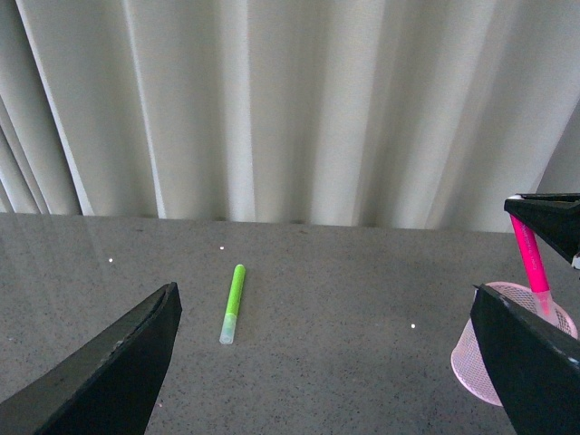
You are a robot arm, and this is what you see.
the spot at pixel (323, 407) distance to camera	14 inches
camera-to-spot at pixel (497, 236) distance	26 inches
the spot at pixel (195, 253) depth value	23 inches
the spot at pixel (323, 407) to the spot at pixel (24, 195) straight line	24 inches
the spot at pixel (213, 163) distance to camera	25 inches
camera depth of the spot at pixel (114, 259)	22 inches
